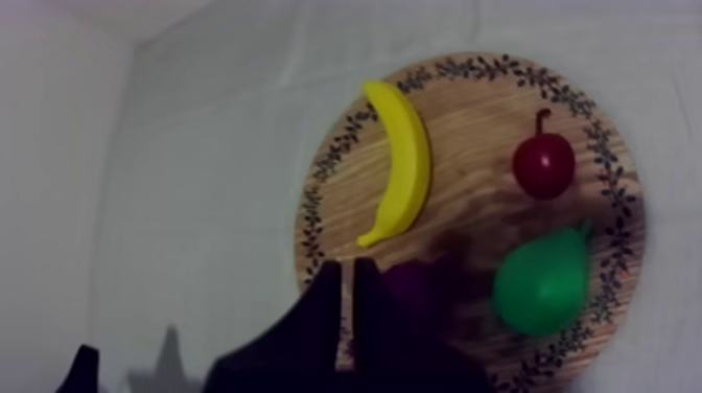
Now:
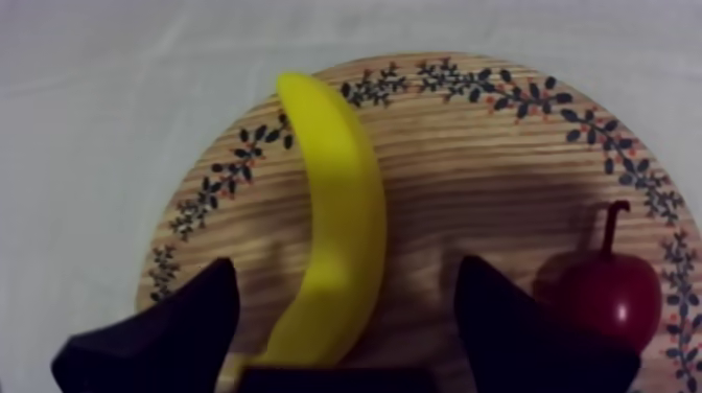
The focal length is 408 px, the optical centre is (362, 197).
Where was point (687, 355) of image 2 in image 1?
[618, 193]
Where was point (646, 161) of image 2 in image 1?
[566, 86]
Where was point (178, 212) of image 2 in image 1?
[317, 167]
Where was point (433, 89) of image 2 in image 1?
[444, 75]
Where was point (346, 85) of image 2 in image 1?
[399, 82]
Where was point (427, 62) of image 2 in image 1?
[439, 62]
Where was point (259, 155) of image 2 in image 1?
[360, 127]
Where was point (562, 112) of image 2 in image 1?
[513, 72]
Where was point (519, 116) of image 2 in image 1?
[490, 79]
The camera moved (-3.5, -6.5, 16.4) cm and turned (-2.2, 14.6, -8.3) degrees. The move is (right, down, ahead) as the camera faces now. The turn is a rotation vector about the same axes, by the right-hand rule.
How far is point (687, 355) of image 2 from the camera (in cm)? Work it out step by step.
In image 1: (618, 193)
Lens distortion: too large to triangulate
Estimated depth: about 13.5 cm
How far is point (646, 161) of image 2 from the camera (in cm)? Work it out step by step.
In image 1: (566, 86)
Lens distortion: too large to triangulate
Estimated depth: about 15.8 cm
